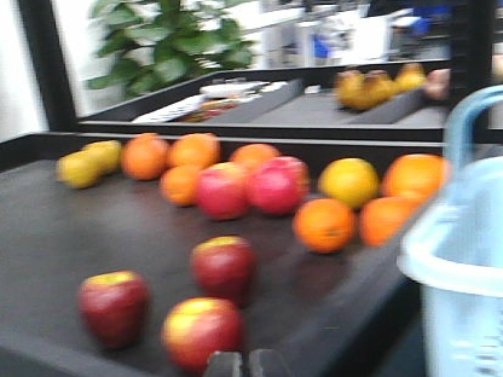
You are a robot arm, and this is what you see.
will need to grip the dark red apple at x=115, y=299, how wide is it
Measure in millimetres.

~71 mm

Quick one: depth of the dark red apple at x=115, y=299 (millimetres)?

~625 mm

